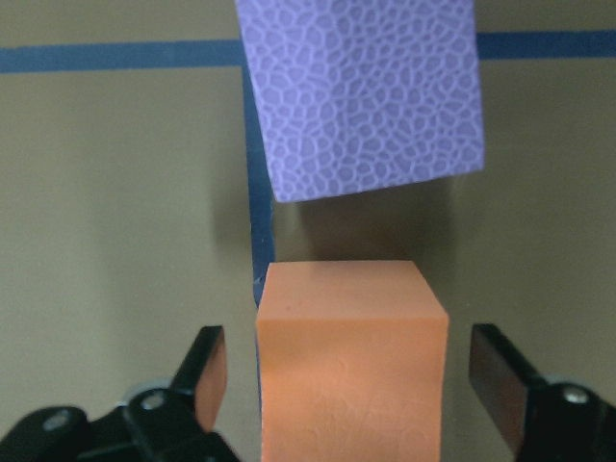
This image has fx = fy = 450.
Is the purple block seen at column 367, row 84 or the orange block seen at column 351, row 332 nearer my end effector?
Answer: The orange block
